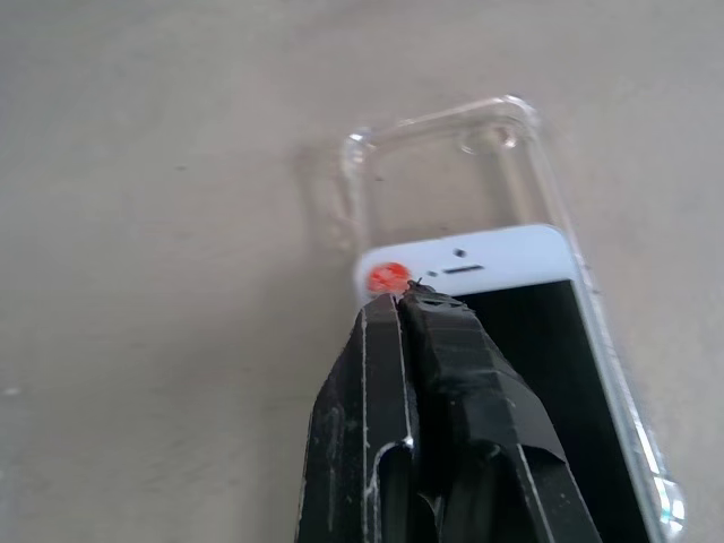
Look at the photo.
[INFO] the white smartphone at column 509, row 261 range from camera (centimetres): 11.8
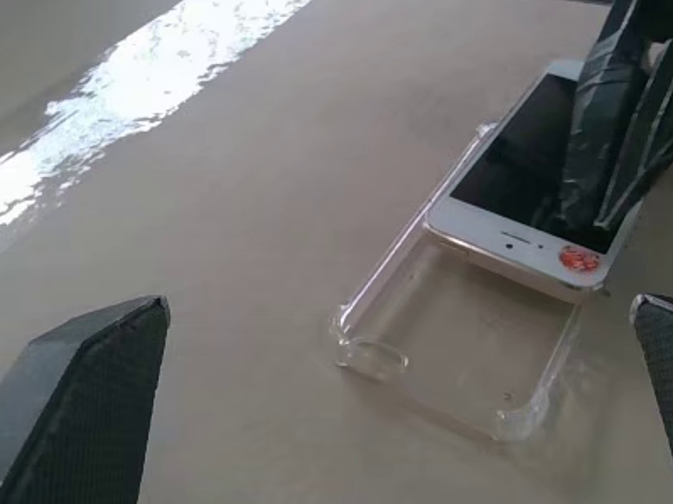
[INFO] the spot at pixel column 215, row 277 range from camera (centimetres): 19.8
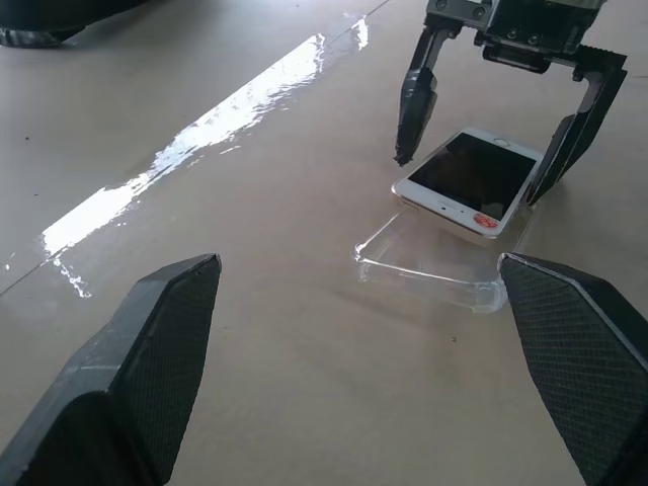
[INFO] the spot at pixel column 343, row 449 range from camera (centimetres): 14.1
